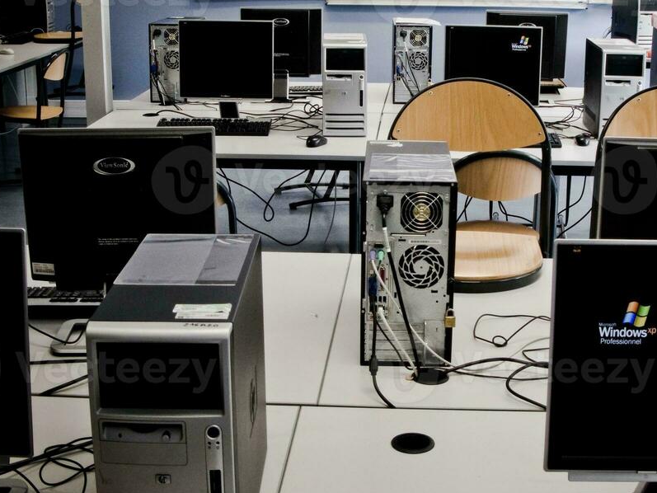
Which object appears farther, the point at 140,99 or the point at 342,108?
the point at 140,99

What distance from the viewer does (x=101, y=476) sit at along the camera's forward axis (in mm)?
1191

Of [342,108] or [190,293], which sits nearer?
[190,293]

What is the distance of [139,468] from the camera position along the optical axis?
118cm

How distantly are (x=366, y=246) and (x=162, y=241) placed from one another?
17.8 inches

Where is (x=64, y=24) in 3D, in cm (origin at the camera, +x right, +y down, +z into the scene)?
(-208, -176, 735)

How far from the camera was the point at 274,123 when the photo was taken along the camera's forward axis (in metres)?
4.19

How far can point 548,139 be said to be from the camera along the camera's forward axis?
3.11 metres

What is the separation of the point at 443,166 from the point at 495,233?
3.50 feet

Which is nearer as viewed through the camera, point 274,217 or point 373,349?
point 373,349

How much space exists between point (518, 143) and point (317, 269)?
1.16m

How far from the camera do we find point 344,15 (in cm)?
703

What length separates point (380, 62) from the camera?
714 cm

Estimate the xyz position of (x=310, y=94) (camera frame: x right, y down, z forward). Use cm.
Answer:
(-10, -81, 486)

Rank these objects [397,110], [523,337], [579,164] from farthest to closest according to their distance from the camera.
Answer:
[397,110] → [579,164] → [523,337]

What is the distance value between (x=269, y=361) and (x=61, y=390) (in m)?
0.40

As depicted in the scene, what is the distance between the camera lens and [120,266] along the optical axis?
2013 mm

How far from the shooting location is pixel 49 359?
195cm

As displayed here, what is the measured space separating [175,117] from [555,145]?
173 centimetres

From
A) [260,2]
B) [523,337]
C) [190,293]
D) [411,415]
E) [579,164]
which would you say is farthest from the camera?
[260,2]

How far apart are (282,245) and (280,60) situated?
95 cm

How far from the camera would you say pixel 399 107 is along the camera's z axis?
460 centimetres

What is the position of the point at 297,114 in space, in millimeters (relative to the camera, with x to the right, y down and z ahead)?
(-149, -633, 4381)
